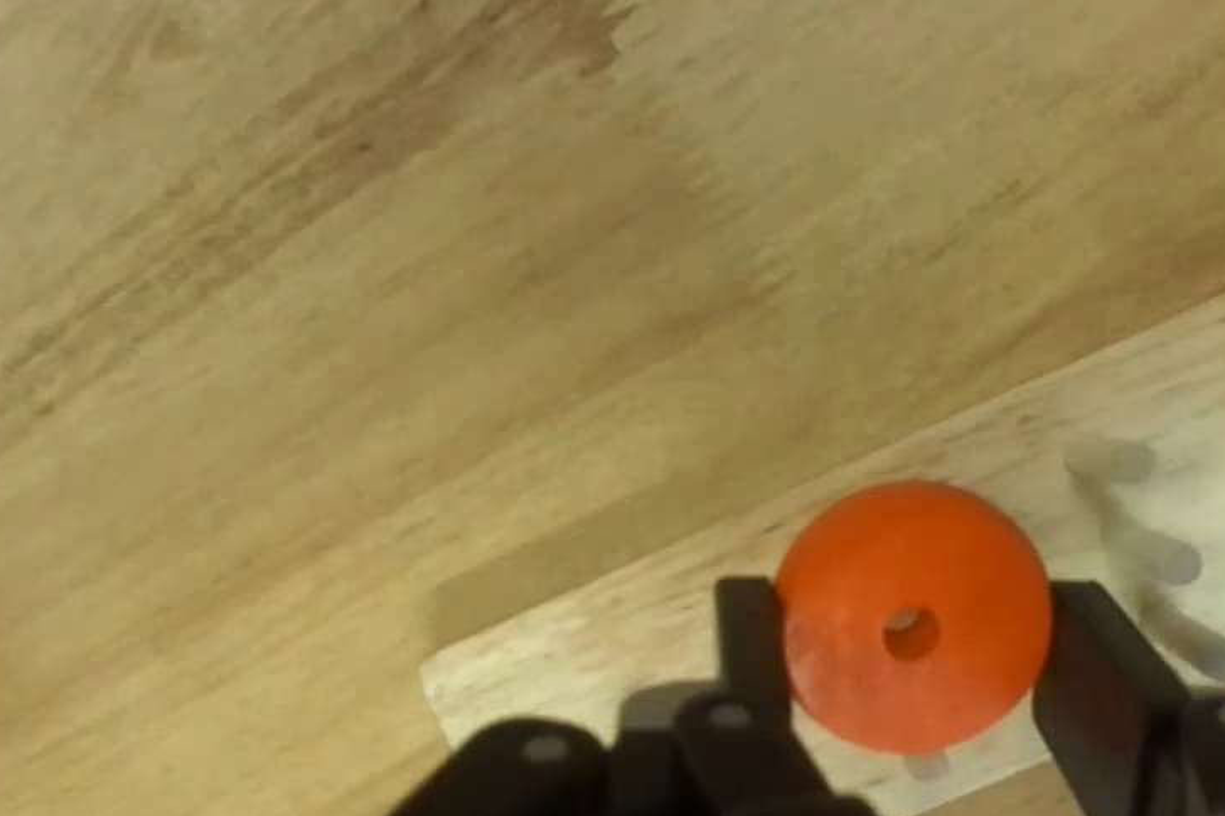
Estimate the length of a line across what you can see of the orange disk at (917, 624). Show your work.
True size ≈ 3.6 cm
Opposite edges: (898, 483), (936, 754)
Apparent size = √((936 - 898)² + (754 - 483)²) = 274 px
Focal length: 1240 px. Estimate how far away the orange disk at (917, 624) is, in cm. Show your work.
Depth = focal length × true size / apparent size = 1240 × 3.6 / 274 = 16.3 cm
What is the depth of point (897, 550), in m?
0.157
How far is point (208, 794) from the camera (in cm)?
21.2
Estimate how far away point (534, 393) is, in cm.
20.1
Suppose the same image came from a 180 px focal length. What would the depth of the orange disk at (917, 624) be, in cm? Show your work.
Depth = focal length × true size / apparent size = 180 × 3.6 / 274 = 2.4 cm
